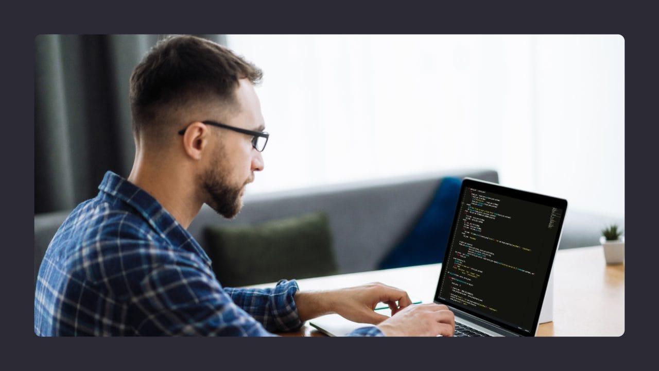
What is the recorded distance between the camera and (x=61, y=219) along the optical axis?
93.0 inches

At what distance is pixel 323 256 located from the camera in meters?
2.69

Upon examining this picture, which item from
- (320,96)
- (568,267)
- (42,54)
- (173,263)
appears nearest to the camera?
(173,263)

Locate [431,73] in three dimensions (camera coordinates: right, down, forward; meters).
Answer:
(0.50, -0.55, 3.31)

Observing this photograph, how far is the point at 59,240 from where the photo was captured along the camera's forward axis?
1.20 m

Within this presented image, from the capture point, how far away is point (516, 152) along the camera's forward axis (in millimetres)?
3502

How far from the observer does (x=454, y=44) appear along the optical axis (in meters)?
3.33

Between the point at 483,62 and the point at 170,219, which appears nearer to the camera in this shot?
the point at 170,219

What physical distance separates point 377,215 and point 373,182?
146 millimetres

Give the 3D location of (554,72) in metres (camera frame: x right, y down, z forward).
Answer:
(1.14, -0.57, 3.42)

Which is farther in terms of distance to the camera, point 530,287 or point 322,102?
point 322,102

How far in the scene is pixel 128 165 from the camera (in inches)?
107

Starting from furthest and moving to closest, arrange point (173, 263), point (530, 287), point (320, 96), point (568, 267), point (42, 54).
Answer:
1. point (320, 96)
2. point (42, 54)
3. point (568, 267)
4. point (530, 287)
5. point (173, 263)

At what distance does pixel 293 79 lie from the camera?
120 inches

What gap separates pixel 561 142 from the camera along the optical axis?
3.44m

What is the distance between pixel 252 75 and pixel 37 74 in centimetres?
153

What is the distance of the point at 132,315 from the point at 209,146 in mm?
370

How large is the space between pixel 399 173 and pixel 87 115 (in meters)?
1.41

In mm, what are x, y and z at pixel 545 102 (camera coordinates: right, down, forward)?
(1101, -421, 3449)

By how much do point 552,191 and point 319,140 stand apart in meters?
1.26

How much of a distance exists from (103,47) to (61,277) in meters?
1.76

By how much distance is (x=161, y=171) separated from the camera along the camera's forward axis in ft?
4.11

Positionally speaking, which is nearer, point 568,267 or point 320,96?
point 568,267
